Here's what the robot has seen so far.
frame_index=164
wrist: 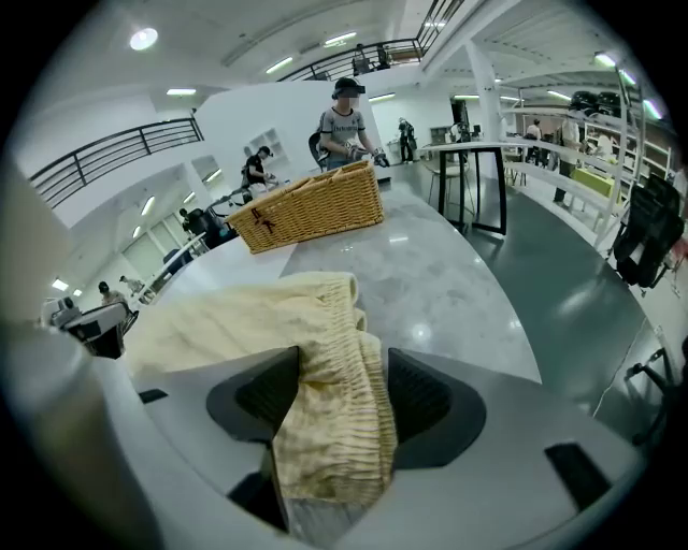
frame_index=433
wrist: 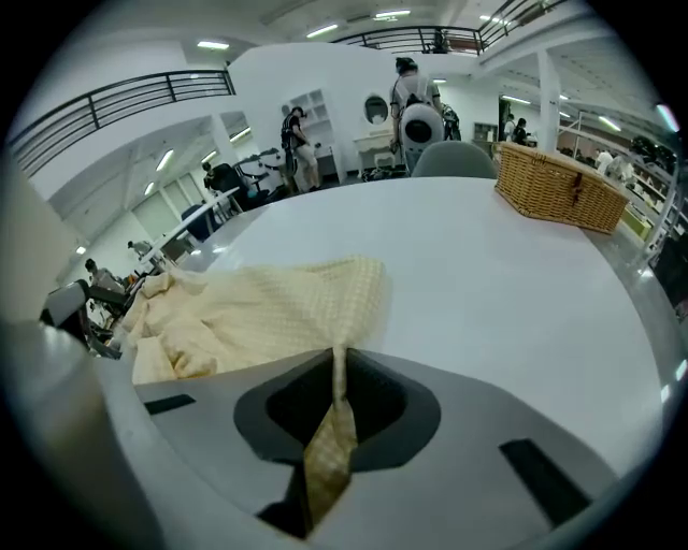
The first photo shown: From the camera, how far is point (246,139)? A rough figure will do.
about 2.7 m
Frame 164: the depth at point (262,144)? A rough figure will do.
about 2.8 m
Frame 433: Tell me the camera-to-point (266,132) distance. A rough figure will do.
about 2.9 m
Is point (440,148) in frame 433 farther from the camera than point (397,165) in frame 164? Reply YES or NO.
NO
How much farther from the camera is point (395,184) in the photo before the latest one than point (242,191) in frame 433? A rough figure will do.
0.7 m
